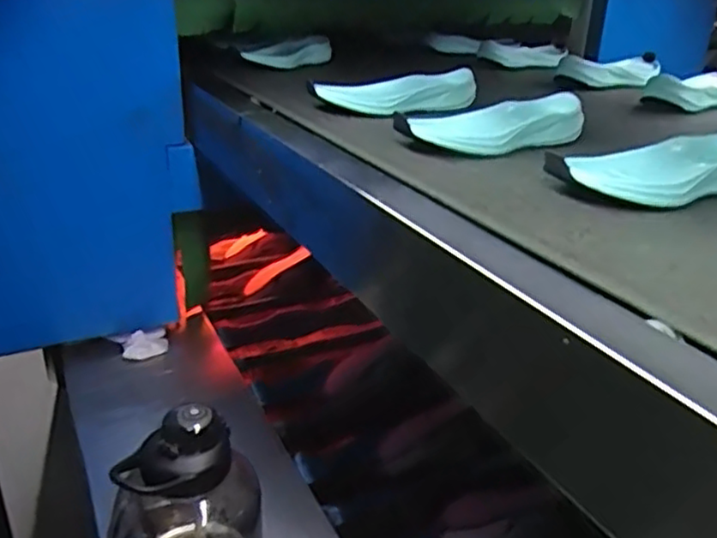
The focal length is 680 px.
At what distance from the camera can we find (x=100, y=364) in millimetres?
1078

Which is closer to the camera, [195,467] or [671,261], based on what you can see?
[671,261]

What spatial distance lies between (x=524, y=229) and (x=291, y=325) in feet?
2.91

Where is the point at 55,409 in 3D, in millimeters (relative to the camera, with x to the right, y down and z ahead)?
(-507, 235, 1130)

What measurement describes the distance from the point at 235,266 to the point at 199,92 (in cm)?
64.5

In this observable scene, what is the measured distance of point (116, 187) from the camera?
3.519 ft

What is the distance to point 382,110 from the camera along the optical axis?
82.4 cm

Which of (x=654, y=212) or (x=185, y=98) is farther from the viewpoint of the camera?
(x=185, y=98)

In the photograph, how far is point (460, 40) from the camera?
1.32 meters

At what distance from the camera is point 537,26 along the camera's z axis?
1329 millimetres

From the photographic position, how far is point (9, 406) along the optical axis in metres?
1.12

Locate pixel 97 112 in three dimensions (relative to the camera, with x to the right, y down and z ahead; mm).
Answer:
(-344, -206, 889)

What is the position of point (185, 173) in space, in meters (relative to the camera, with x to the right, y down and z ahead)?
(-0.271, -0.150, 1.059)

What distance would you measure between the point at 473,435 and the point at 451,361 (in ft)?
0.85

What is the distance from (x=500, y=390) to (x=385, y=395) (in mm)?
345

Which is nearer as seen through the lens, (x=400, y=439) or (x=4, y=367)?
(x=400, y=439)

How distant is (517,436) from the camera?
690 mm

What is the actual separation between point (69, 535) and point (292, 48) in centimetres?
99.2

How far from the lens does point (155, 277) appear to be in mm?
1275

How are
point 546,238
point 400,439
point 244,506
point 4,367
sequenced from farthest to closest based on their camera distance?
1. point 4,367
2. point 400,439
3. point 244,506
4. point 546,238

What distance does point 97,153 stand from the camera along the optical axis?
1.01 meters

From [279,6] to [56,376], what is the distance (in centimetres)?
68.7

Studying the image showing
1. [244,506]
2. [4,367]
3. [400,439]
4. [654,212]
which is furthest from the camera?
[4,367]
